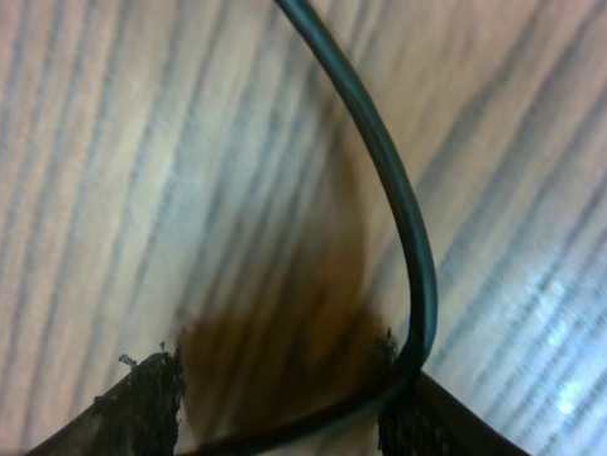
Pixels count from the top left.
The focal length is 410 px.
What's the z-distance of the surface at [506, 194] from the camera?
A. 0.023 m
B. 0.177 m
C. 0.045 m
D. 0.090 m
D
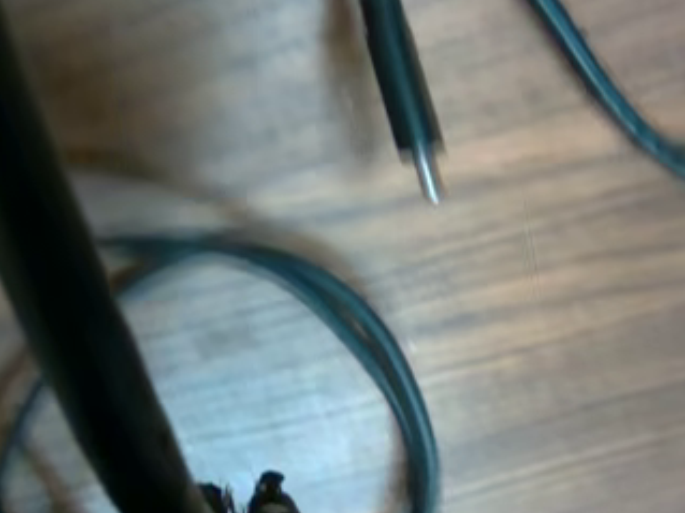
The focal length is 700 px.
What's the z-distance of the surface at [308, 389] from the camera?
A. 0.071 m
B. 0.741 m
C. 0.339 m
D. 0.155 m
D
